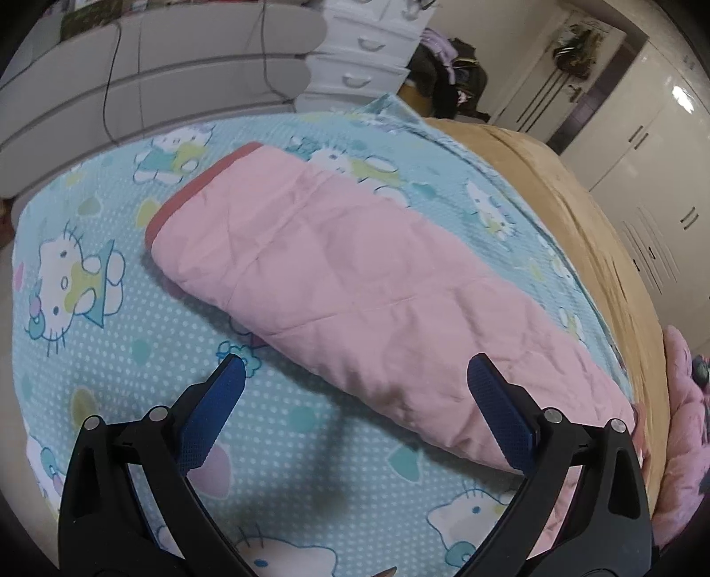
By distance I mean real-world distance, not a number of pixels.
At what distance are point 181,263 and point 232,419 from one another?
0.093m

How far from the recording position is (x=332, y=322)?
0.471ft

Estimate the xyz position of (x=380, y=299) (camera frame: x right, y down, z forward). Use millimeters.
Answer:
(15, 10, 161)

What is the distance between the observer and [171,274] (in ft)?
0.450

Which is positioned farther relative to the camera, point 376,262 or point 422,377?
point 376,262

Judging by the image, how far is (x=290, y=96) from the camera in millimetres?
779

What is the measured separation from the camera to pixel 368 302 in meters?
0.157

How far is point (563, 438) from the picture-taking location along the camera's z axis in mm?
50

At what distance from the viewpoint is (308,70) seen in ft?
2.385

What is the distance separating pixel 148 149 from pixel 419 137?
36.1 cm

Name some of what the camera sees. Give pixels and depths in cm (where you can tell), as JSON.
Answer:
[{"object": "sheet", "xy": [111, 355]}, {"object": "red cuff", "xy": [195, 186], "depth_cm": 15.8}]

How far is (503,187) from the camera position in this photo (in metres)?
0.381

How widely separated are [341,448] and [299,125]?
327mm

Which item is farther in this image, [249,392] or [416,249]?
[416,249]

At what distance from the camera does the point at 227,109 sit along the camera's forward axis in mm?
670

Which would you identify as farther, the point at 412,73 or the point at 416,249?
the point at 412,73

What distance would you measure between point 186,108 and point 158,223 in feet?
2.399

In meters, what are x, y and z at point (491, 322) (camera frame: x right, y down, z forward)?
(0.105, 0.030, 0.190)
